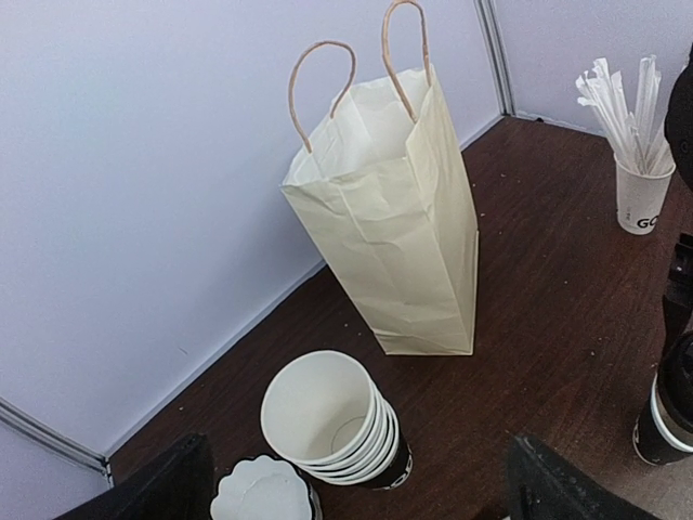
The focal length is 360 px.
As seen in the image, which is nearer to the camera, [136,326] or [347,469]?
[347,469]

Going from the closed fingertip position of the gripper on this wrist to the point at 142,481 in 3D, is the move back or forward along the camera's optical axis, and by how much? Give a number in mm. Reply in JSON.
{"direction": "back", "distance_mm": 31}

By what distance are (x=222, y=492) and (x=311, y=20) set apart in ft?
2.184

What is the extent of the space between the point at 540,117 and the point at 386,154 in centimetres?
54.7

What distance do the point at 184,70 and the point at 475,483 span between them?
0.608m

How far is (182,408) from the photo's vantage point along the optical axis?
0.524 metres

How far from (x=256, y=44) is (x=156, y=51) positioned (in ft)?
0.474

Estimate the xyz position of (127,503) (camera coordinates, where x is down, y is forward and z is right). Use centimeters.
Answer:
(4.7, 5.4, -4.7)

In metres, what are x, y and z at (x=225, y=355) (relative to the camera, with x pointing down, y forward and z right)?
(0.141, 0.569, -0.217)

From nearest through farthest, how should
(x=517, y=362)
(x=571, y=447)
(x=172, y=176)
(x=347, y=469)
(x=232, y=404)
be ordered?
(x=347, y=469), (x=571, y=447), (x=517, y=362), (x=172, y=176), (x=232, y=404)

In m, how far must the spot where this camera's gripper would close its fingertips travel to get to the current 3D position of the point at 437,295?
0.256

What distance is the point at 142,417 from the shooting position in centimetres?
54.6

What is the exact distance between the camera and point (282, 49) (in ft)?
1.541

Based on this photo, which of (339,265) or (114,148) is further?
(114,148)

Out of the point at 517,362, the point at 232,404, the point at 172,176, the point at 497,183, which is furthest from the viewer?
the point at 497,183

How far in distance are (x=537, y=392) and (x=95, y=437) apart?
722 millimetres

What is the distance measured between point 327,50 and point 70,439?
0.817m

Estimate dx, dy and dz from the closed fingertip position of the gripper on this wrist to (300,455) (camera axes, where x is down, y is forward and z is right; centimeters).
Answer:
(9.4, 17.0, -4.5)

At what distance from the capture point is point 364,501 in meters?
0.338

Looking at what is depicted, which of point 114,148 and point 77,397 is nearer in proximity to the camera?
point 114,148

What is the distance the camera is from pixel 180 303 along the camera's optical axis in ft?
1.755

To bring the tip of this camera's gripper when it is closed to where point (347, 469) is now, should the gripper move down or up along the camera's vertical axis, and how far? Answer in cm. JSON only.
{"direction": "down", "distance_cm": 9.1}

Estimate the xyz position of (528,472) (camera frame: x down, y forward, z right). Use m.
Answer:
(0.052, 0.077, 0.045)

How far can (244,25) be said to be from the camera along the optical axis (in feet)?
1.390

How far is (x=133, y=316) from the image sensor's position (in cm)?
49.4

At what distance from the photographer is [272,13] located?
436 millimetres

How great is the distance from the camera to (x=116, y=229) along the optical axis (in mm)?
436
